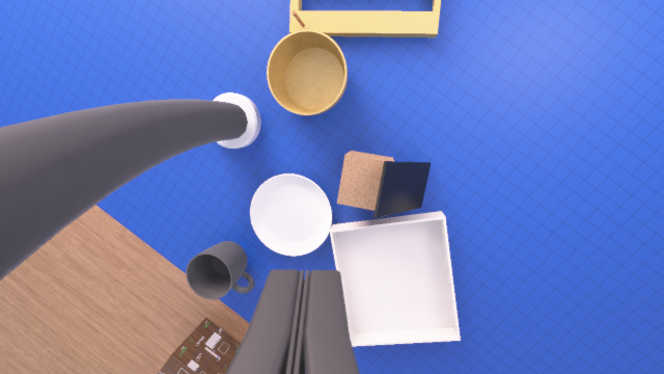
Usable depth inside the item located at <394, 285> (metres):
0.030 m
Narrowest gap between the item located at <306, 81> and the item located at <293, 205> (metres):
0.099 m
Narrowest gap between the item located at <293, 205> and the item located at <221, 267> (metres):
0.045 m
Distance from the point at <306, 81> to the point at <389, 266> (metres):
0.334 m
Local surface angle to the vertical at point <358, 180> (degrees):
90 degrees
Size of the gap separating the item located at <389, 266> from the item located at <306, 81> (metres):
0.183 m
